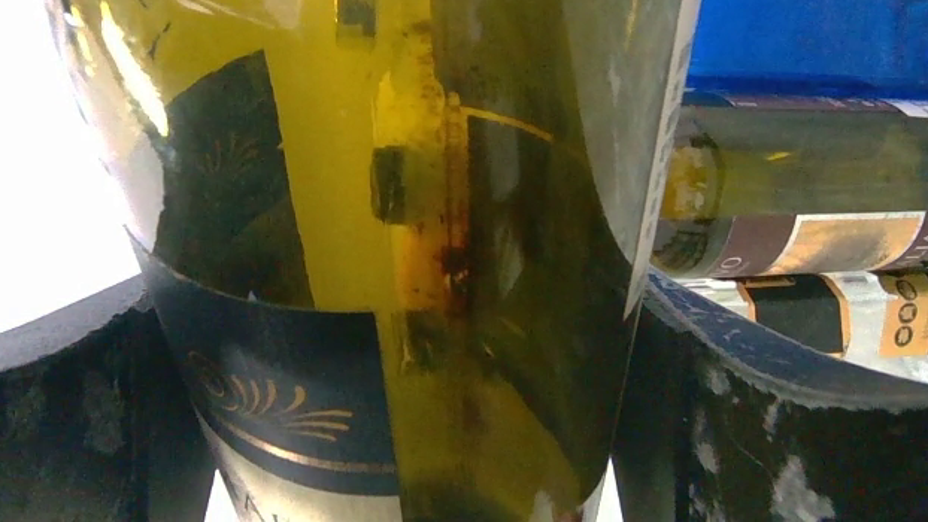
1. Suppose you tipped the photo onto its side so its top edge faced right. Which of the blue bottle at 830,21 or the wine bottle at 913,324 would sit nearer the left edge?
The wine bottle
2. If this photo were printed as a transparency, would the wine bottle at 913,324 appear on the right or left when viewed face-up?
Right
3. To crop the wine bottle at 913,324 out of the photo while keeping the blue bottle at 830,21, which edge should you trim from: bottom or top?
Bottom
